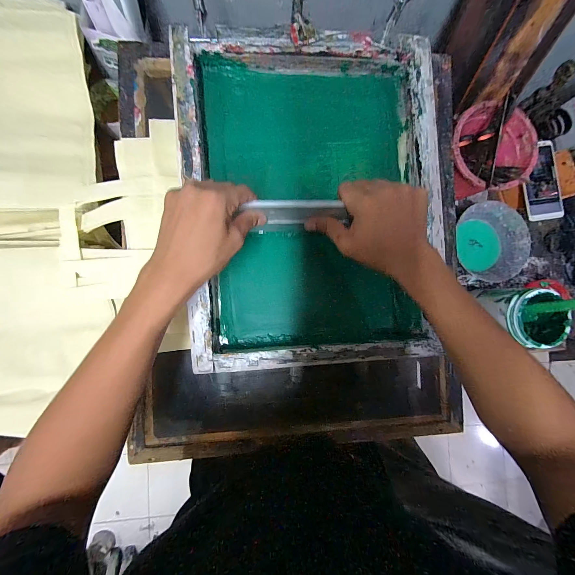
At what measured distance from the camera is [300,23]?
1.108 feet

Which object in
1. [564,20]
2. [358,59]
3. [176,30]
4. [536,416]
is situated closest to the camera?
[536,416]

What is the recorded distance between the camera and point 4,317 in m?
0.46

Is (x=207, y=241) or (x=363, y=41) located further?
(x=363, y=41)

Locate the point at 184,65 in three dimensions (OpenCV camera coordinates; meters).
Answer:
(-0.131, -0.282, 0.331)

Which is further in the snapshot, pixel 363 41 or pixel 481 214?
pixel 481 214

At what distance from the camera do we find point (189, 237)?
0.759 ft

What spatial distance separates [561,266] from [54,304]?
1.05 meters

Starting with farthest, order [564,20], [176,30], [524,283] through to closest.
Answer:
1. [524,283]
2. [564,20]
3. [176,30]

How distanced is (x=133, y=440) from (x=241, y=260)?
298mm

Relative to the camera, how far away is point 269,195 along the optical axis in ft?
1.26

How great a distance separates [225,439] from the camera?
391 mm

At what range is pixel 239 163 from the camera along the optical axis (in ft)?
1.24

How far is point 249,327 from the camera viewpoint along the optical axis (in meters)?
0.37

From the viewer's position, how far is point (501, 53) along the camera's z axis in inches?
17.48

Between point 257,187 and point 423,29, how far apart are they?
434 mm

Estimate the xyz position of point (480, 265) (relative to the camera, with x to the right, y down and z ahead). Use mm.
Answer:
(401, -46, 541)

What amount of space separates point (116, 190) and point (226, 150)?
16.5 centimetres

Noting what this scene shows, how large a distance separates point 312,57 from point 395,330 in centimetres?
39.8

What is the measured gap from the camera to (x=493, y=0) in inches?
15.50

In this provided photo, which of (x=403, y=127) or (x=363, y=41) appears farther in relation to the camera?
(x=403, y=127)

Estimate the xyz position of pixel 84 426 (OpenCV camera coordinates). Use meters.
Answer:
(-0.168, 0.115, 0.215)

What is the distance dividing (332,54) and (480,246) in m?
0.46
